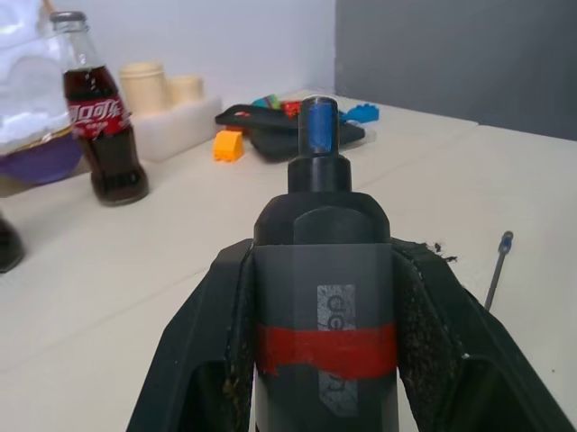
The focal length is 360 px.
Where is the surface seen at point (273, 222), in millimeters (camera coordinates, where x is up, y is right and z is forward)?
(-1, -3, 82)

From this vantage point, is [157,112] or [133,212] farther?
[157,112]

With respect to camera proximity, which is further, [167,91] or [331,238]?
[167,91]

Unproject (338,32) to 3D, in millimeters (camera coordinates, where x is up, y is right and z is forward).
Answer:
(417, 113, 789)

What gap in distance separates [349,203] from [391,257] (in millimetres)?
17

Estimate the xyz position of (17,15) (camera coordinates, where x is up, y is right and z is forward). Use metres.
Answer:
(0.221, -0.294, 0.382)

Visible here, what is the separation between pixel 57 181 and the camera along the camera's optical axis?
1.484 feet

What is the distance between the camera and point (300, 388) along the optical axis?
0.075 m

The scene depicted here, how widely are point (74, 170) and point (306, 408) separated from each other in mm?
489

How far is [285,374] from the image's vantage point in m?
0.077

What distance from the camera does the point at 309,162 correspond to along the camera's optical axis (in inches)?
3.24

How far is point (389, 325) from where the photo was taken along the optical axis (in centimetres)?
7.8

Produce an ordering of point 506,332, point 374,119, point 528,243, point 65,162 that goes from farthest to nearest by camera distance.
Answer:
1. point 374,119
2. point 65,162
3. point 528,243
4. point 506,332

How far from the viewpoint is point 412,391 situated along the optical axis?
7.4cm

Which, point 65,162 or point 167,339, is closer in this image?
point 167,339

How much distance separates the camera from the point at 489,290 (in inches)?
9.59

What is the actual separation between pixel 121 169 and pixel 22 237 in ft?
0.371

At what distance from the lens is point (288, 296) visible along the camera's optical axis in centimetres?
7.7

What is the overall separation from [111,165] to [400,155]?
1.141 feet

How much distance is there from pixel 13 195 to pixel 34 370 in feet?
1.000

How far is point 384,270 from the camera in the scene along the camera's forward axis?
78 mm

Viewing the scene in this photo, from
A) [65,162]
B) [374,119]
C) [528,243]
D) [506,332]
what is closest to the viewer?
[506,332]

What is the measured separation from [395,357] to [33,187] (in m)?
0.501
